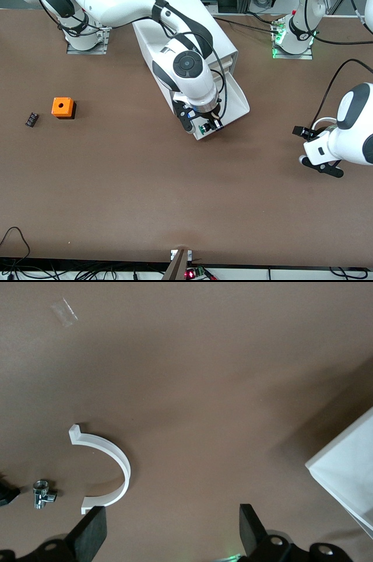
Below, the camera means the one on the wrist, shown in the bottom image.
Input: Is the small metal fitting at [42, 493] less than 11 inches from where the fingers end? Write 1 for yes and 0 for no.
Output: 0
